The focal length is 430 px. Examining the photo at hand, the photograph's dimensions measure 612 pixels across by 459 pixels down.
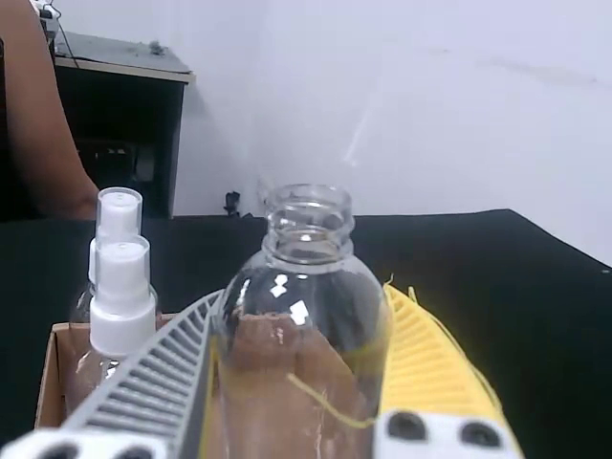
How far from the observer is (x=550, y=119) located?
717 millimetres

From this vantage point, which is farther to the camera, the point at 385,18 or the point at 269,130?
the point at 269,130

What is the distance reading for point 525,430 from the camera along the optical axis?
12.08 inches

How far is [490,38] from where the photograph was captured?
816 mm

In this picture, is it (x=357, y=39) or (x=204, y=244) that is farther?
(x=357, y=39)

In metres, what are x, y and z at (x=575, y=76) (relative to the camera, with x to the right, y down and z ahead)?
(0.439, -0.232, 0.682)

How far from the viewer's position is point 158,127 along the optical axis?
6.066 feet

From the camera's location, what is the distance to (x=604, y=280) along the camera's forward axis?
22.67 inches

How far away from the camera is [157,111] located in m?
1.81

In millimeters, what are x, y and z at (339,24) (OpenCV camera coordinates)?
(126, -569, 1244)

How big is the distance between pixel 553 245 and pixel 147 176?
1.70 metres

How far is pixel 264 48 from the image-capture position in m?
1.73

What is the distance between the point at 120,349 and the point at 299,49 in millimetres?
1449

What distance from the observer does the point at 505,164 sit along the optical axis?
793 mm

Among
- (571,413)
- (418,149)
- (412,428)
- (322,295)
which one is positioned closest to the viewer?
(412,428)

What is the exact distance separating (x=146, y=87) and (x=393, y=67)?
3.506 feet

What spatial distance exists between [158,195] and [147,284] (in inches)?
77.64
